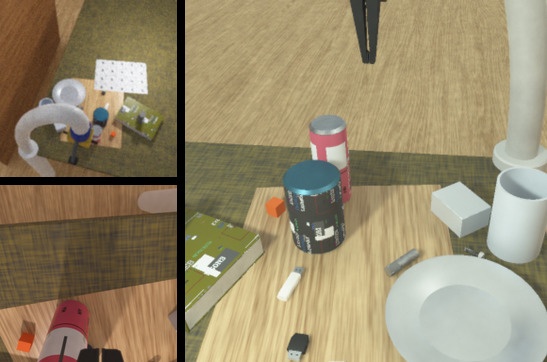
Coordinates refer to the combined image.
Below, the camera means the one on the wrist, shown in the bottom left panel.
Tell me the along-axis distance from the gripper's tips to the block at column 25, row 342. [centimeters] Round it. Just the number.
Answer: 16
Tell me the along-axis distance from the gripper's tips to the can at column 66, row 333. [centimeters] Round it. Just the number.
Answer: 10
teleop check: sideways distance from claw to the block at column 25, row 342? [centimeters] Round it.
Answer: left by 12
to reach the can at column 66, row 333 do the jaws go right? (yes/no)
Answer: no
